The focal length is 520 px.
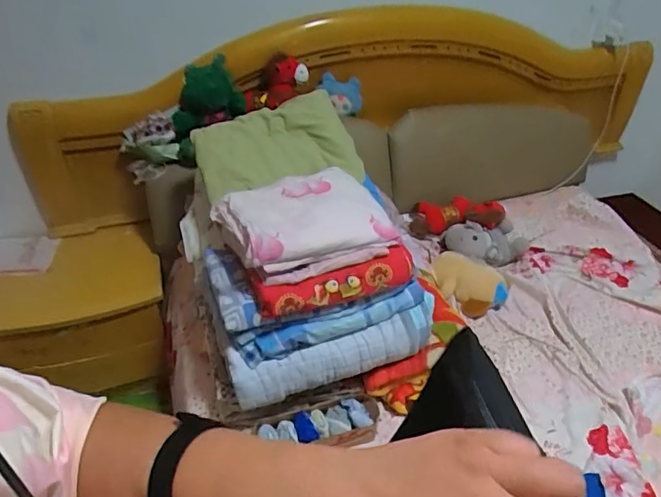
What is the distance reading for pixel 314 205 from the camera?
1107 mm

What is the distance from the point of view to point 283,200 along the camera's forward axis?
115.6 cm

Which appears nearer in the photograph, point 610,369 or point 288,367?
point 288,367

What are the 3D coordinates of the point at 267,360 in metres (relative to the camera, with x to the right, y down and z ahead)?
(-0.133, 0.236, 1.100)

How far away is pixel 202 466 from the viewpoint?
29.8cm

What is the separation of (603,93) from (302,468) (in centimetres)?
241.5

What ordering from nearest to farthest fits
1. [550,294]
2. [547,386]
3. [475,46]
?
[547,386], [550,294], [475,46]

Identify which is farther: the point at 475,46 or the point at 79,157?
the point at 475,46

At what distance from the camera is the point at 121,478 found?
0.342 m

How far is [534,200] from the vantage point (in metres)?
2.128

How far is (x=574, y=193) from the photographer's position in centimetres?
212.1

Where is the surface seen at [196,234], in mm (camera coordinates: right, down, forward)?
(-362, -38, 1410)

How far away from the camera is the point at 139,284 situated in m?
1.762

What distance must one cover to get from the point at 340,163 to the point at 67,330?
0.963 meters

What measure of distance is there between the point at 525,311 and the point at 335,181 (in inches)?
30.27

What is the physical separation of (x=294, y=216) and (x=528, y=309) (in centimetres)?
87.8

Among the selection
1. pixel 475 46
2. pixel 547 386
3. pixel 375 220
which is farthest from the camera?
pixel 475 46

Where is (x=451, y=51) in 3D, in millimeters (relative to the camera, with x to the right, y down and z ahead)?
(444, -719, 1901)

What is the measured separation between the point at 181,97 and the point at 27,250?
29.32 inches

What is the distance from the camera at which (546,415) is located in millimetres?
1274

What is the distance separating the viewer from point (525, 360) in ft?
4.668

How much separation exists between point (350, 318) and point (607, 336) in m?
0.853
